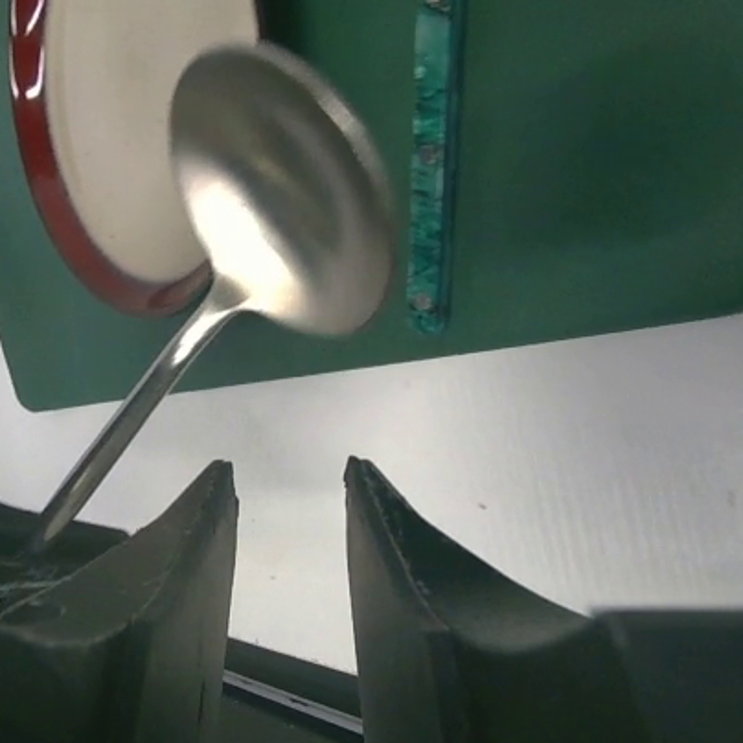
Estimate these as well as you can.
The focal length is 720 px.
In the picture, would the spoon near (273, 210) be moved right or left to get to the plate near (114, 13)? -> Left.
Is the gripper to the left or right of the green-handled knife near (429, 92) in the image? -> Left.
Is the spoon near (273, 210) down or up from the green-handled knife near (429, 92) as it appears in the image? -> Down.
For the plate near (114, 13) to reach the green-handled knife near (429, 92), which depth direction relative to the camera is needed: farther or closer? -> Closer.
